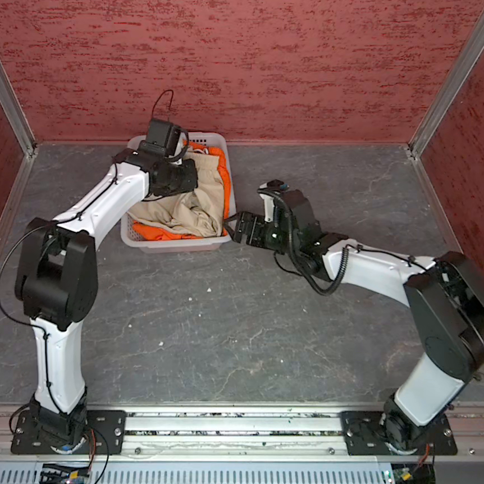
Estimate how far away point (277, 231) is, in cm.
80.2
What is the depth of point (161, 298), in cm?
92.4
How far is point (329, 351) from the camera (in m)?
0.85
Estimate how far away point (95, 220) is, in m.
0.56
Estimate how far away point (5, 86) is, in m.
1.09
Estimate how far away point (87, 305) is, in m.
0.56
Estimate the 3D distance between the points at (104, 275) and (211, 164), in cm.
36.4
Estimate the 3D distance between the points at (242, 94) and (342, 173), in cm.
37.3
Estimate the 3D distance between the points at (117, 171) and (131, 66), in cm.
49.9
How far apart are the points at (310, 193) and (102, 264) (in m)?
0.59
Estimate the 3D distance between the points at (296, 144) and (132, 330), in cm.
73.6
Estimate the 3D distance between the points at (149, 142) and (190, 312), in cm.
39.7
